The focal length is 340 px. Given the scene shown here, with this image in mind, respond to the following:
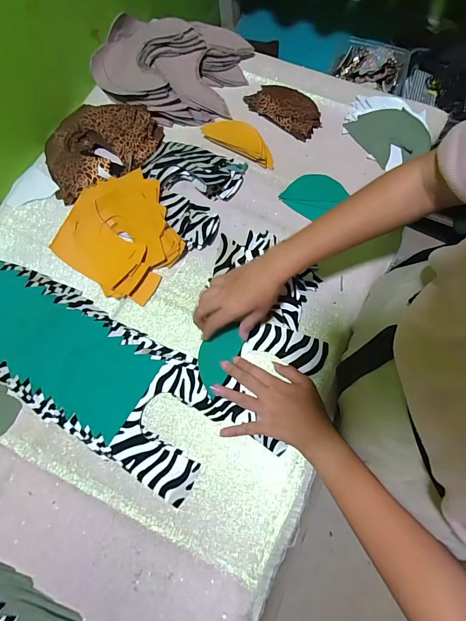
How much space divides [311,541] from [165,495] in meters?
0.845

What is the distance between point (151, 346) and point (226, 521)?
235mm

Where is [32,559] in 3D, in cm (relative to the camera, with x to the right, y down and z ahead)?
(-23.5, 28.4, 45.6)

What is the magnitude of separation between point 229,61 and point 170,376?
1.846 ft

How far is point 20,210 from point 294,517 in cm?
60.5

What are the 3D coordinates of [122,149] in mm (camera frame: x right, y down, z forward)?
(-191, -285, 567)

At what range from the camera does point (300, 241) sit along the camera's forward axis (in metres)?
0.394

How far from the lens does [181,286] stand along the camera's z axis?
1.728ft

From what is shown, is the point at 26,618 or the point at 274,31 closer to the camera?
the point at 26,618

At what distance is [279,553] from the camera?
44.9cm

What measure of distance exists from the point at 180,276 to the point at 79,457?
0.888ft

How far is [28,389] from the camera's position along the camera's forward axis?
1.620ft

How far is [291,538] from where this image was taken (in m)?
0.451

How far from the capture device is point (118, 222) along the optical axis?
21.22 inches

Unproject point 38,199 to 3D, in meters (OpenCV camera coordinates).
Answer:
(-0.326, -0.193, 0.562)

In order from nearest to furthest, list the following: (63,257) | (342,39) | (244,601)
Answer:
(244,601) < (63,257) < (342,39)

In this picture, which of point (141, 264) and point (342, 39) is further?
point (342, 39)

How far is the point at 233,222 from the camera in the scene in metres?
0.539

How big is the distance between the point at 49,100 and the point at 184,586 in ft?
2.458

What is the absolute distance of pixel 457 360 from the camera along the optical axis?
22.7 centimetres

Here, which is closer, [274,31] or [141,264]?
[141,264]

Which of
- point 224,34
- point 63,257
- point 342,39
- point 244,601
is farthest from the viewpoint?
point 342,39

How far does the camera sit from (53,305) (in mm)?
514
